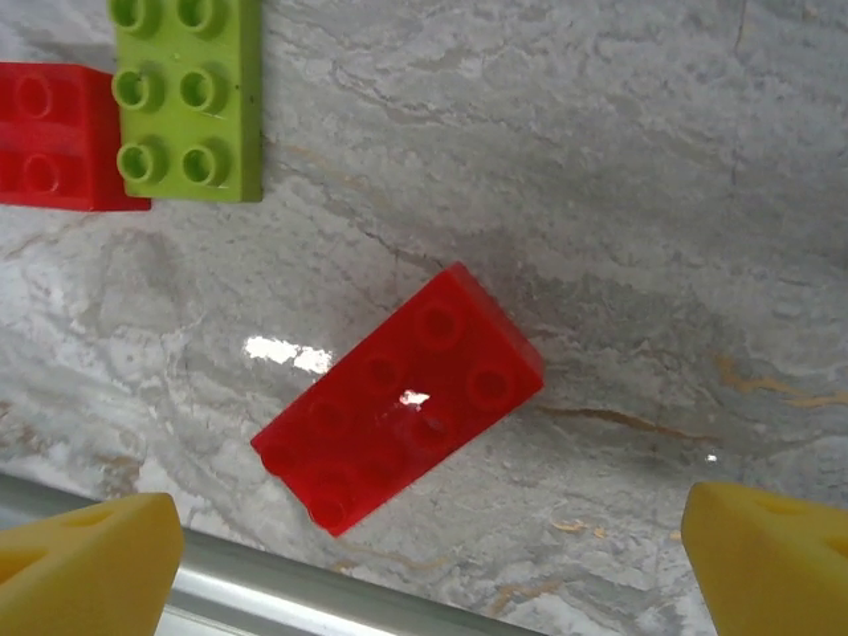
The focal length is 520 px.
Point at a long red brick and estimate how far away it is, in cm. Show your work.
Position in the image: (398, 410)
Edges: (351, 351), (445, 458)
Size in the image = √((445 − 351)² + (458 − 351)²) = 142 px
Real size ≈ 3.1 cm
Depth = focal length × real size / size in the image = 520 × 3.1 / 142 = 11.4 cm
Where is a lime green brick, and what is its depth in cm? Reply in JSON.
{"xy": [186, 101], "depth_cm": 11.4}
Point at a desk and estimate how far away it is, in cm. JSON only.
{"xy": [636, 199], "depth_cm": 11.2}
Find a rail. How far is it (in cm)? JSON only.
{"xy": [292, 590], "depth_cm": 15.6}
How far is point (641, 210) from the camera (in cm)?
11.2
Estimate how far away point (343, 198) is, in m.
0.12
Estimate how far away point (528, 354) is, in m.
0.11
